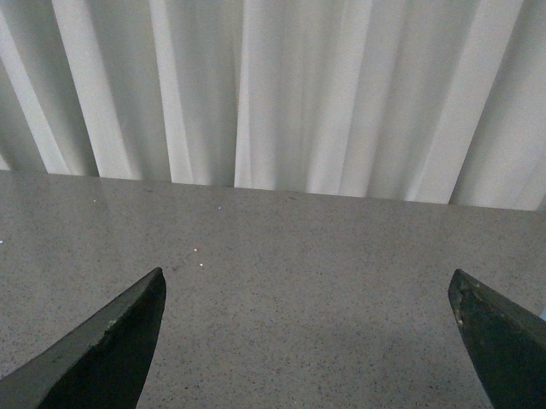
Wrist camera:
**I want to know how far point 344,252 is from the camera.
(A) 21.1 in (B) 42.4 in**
A

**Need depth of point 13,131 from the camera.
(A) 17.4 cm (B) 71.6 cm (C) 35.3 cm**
B

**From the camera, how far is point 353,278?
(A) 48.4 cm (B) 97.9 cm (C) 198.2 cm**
A

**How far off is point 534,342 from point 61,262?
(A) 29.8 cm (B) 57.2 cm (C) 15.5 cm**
B

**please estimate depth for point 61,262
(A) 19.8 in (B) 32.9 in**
A

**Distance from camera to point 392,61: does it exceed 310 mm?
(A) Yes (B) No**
A

